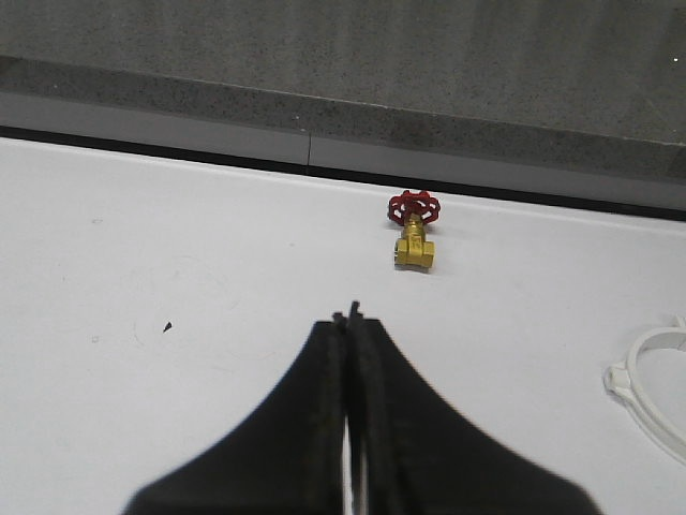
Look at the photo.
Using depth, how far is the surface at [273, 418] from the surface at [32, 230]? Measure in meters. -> 0.485 meters
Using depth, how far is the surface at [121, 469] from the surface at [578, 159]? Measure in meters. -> 0.495 meters
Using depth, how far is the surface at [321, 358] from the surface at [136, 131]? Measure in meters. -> 0.540 meters
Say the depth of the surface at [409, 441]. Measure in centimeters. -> 7.0 centimeters
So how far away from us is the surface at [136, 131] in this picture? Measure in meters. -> 0.575 meters
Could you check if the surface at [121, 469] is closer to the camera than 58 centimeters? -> Yes
